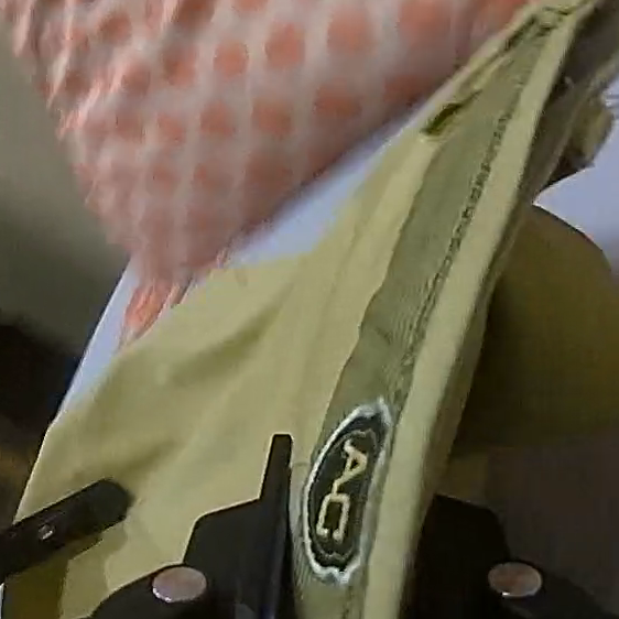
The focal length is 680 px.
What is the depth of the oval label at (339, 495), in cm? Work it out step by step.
True size ≈ 2.4 cm
Edge pixels: (320, 579), (360, 406)
Apparent size = √((360 − 320)² + (579 − 406)²) = 178 px
Distance = focal length × true size ÷ apparent size = 680 × 2.4 ÷ 178 = 9.2 cm
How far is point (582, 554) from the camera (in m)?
0.152
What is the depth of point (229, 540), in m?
0.094
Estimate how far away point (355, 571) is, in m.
0.076
